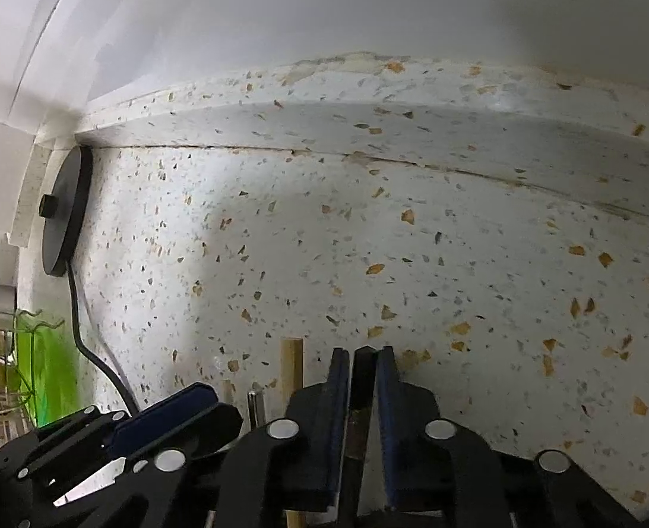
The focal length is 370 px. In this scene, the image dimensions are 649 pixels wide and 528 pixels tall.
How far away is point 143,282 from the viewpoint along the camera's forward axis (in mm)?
226

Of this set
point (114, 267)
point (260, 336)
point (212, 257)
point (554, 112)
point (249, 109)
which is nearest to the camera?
point (554, 112)

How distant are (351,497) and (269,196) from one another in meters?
0.135

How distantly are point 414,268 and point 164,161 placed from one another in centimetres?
19.8

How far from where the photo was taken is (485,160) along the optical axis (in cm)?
10.3

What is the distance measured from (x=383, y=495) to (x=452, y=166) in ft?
0.402

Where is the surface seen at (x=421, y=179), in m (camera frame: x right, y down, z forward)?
(0.035, -0.031, 0.129)

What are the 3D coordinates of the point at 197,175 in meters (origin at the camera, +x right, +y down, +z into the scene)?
(-0.078, -0.053, 0.208)

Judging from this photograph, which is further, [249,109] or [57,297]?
[57,297]

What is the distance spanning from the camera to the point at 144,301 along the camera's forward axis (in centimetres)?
22.3

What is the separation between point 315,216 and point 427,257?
0.171ft

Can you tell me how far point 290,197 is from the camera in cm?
16.3

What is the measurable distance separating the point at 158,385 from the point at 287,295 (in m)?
0.119

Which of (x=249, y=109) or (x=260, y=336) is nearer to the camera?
(x=249, y=109)

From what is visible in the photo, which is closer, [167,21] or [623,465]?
[623,465]

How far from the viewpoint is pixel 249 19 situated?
0.088 m

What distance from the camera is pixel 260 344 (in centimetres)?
16.0

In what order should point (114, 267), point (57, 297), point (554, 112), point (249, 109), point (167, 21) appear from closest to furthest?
point (554, 112) → point (167, 21) → point (249, 109) → point (114, 267) → point (57, 297)

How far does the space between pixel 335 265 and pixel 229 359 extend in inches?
2.87

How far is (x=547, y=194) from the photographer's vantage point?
0.102 metres

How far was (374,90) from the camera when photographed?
0.093 meters

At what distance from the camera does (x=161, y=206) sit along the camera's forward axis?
8.95 inches

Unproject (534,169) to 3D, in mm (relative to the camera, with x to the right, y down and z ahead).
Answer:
(61, -29, 93)
